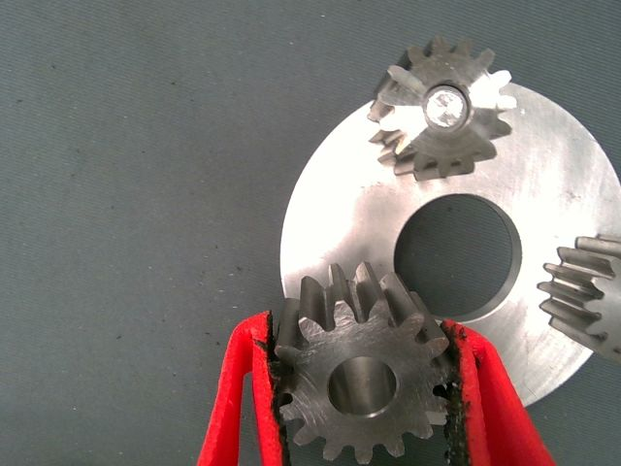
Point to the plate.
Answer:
(330, 224)

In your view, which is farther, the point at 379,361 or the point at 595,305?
the point at 595,305

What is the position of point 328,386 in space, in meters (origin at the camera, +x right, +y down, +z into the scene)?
(0.003, 0.032, 0.082)

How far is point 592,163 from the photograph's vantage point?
0.147 m

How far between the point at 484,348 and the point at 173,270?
0.121 metres

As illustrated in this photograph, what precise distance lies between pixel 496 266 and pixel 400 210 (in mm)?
49

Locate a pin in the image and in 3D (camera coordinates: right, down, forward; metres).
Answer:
[442, 108], at (0.039, -0.040, 0.117)

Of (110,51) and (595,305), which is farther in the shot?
(110,51)

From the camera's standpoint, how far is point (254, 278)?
0.156 metres

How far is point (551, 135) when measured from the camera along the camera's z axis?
0.479 ft

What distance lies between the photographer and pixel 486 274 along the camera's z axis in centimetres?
15.8

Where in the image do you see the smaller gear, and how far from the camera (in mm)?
(365, 383), 85 mm

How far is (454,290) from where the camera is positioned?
6.21 inches

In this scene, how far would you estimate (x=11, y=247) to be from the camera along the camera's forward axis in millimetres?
153

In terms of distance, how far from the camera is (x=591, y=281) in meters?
0.125

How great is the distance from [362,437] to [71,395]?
140 millimetres

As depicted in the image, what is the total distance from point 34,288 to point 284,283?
0.341 ft

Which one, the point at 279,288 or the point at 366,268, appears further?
the point at 279,288

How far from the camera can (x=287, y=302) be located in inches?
3.72

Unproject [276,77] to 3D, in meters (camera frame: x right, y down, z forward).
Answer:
(-0.016, -0.063, 0.148)
